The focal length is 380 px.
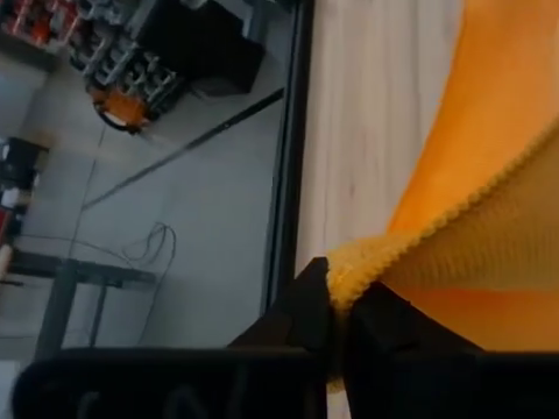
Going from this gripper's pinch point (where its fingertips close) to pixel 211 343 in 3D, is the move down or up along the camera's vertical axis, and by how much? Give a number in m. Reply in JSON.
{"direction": "down", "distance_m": 0.636}

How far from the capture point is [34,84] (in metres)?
3.729

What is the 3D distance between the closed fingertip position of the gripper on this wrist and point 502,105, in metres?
0.204

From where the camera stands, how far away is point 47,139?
3828 mm

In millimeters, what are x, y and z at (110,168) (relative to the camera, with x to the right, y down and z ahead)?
(-1664, -406, 3818)

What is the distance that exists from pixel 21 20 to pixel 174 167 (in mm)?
1296

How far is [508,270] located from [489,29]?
20.4 cm

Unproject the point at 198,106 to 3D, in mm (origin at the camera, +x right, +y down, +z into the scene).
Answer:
(-583, -748, 2784)

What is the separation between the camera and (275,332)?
63 millimetres

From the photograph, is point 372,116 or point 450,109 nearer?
point 450,109

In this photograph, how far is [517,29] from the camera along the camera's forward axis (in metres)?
0.244

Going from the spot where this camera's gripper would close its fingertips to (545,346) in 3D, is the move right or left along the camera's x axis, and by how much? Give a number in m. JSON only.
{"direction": "right", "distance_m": 0.106}

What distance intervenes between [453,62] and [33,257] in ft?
8.138

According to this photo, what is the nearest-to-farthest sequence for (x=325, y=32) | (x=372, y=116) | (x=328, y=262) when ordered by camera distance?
(x=328, y=262) → (x=372, y=116) → (x=325, y=32)

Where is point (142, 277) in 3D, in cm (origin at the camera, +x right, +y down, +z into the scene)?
(-93.4, 46.8, 263.9)

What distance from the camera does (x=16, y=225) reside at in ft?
12.044

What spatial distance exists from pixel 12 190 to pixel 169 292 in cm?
247.2

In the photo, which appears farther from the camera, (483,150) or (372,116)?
(372,116)

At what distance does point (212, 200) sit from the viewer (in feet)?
7.422

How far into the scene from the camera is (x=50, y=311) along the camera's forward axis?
2.130 metres

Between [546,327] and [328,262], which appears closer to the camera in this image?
[328,262]

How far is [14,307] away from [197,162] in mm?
1329

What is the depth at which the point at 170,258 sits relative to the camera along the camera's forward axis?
2447mm

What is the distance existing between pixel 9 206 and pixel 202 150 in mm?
2365

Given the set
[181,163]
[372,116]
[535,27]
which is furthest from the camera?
[181,163]

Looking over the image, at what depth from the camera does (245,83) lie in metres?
2.274

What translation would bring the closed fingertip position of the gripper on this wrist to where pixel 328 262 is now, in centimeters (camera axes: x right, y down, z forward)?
(-0.4, -0.6, -1.0)
